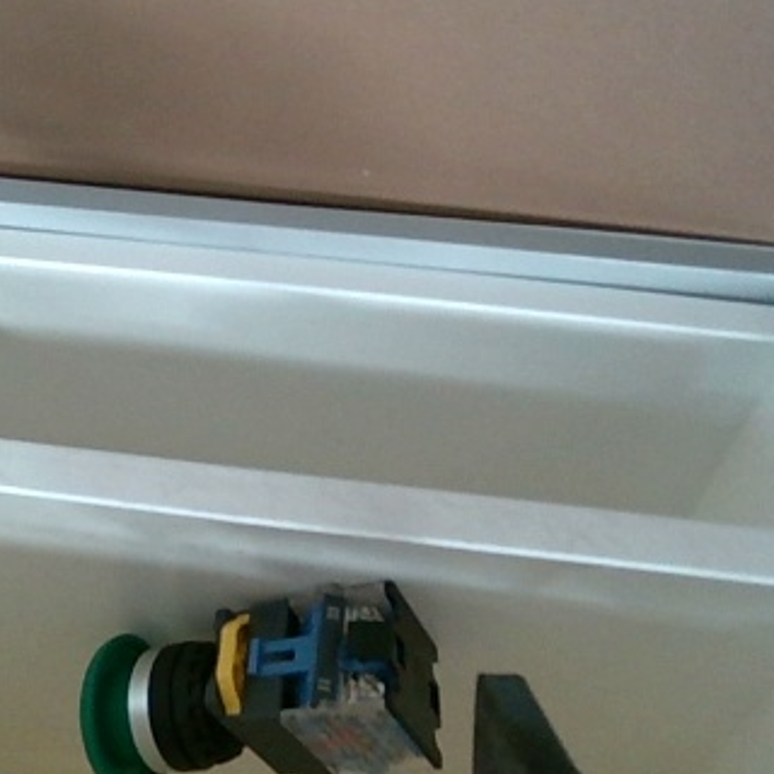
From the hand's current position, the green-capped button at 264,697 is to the right.
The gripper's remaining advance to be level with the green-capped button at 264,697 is 3.3cm.
